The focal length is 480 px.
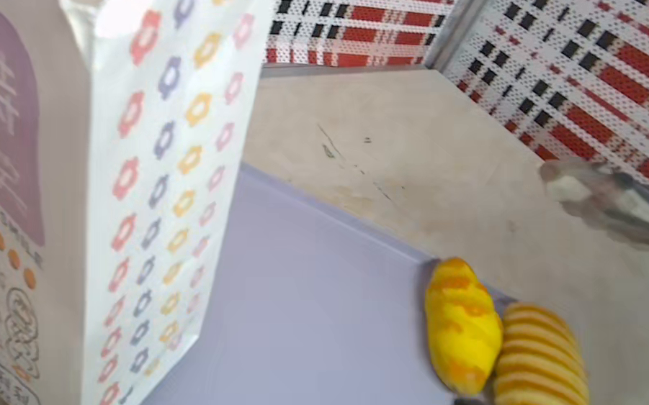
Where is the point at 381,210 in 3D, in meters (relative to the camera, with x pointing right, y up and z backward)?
(0.057, -0.006, -0.571)

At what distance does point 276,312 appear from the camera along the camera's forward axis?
0.412 m

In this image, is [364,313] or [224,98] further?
[364,313]

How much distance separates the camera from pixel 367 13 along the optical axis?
79.7 cm

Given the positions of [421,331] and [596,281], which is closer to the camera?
[421,331]

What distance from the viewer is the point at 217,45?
163 mm

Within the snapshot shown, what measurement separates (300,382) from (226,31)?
0.925 ft

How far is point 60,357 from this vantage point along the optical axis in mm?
189

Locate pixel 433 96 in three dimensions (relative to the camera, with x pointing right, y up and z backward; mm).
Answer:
(167, 165, -838)

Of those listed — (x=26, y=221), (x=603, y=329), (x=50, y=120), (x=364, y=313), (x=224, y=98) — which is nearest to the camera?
(x=50, y=120)

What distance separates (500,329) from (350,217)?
0.157 meters

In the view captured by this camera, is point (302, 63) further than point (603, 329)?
Yes

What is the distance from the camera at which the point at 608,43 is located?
0.796 metres

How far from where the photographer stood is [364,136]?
0.667 m

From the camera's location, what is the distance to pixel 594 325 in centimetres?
59.2

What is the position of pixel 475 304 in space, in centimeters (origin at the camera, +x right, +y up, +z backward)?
(12.2, -7.9, -46.8)

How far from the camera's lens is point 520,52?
0.881 m

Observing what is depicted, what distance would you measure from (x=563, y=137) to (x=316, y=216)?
0.520 metres

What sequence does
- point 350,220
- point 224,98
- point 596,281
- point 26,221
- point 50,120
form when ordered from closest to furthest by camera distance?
point 50,120, point 26,221, point 224,98, point 350,220, point 596,281

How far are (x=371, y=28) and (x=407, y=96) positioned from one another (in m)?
0.128

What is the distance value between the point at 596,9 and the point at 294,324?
0.667m

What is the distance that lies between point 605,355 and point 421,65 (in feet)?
1.800

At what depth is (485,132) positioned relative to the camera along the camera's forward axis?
814 millimetres
